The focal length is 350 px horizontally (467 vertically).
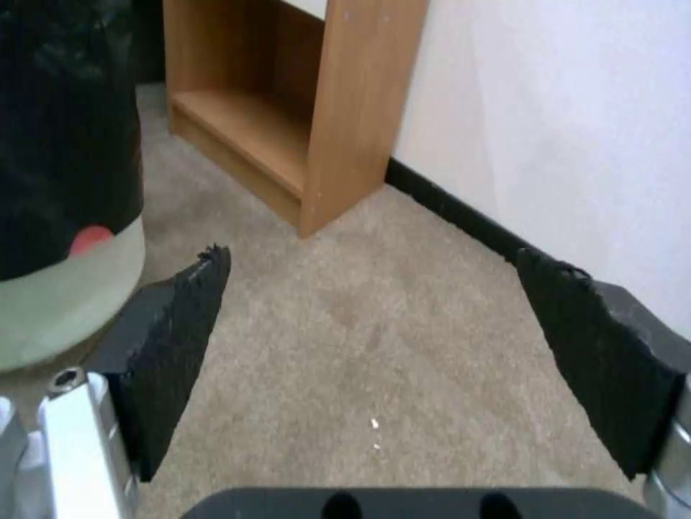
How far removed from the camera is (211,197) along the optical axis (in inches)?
25.65

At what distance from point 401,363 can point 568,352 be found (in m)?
0.399

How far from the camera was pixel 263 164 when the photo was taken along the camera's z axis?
2.080ft

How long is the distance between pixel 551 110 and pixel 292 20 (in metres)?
0.617

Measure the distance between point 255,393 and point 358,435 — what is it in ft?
0.404

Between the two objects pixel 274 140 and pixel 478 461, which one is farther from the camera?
pixel 274 140

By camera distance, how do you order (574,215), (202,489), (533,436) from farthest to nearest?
(574,215) → (533,436) → (202,489)

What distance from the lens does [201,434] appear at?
35.9 cm

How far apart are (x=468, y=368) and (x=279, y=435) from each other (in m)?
0.284

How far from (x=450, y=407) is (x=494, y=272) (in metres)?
0.322

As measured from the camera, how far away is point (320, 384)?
1.429 feet

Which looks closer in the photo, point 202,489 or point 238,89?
point 202,489

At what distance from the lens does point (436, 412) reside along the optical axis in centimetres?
44.8

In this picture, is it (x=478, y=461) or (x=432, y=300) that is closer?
(x=478, y=461)

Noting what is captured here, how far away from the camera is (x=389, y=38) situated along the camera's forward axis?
61.8 centimetres

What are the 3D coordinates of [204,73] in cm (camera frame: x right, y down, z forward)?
(-31.5, -31.2, 77.4)

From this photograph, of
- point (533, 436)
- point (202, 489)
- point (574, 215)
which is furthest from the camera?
point (574, 215)

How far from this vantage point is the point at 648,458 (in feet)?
0.251

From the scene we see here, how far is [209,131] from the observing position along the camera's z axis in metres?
0.711

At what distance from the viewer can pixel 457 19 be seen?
672mm

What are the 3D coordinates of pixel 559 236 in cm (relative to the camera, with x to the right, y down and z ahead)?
(41.5, -3.5, 68.3)

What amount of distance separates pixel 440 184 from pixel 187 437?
0.630 metres

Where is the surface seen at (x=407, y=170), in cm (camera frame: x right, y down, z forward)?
(14.2, -15.8, 81.8)
